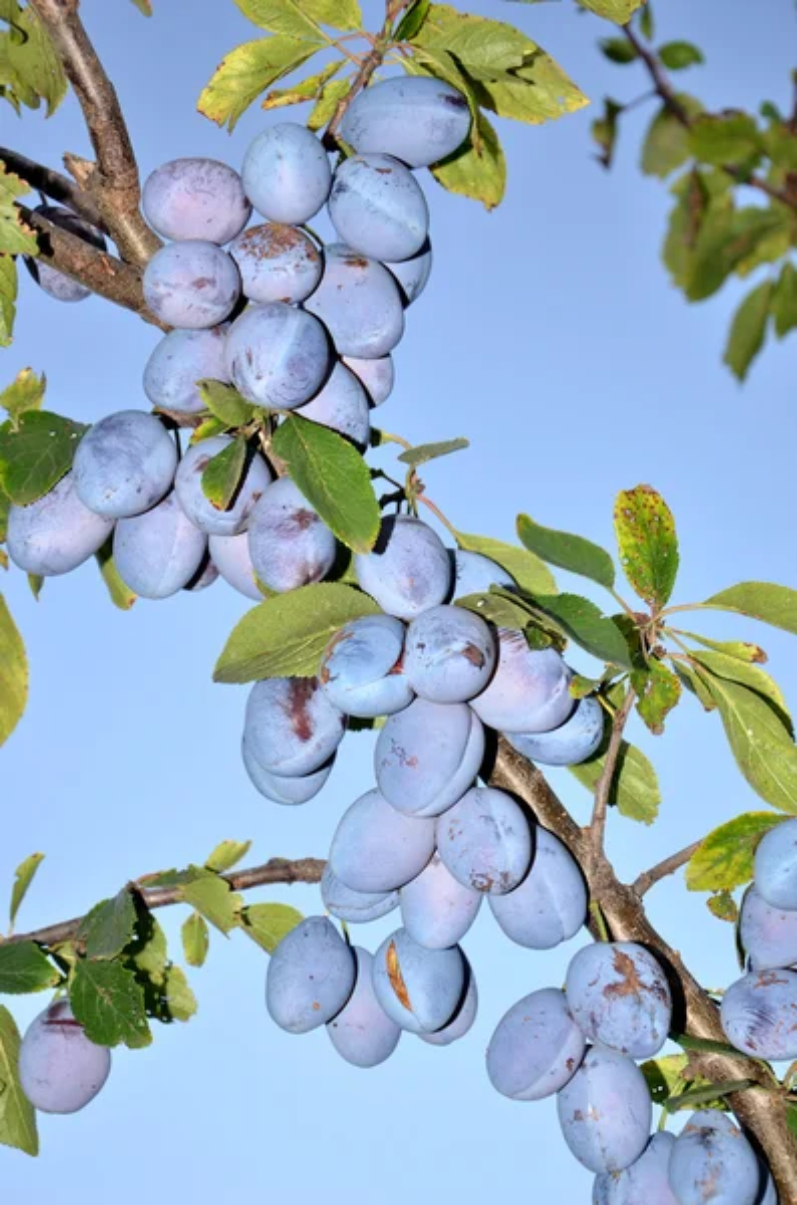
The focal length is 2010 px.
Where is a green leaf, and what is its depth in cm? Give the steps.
Location: (290, 633)
Edge pixels: (213, 675), (362, 593)
Size in pixels = sqrt((362 - 213)**2 + (675 - 593)**2) = 170 px
Real size ~ 5.3 cm
Depth = focal length * real size / size in pixels = 2010 * 5.3 / 170 = 62.7 cm
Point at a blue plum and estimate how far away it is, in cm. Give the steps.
Location: (408, 119)
Edge pixels: (344, 119), (468, 119)
Size in pixels = 468 - 344 = 124 px
Real size ~ 4.3 cm
Depth = focal length * real size / size in pixels = 2010 * 4.3 / 124 = 69.7 cm
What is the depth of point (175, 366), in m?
0.666
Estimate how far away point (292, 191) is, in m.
0.666
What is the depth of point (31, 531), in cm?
69.3
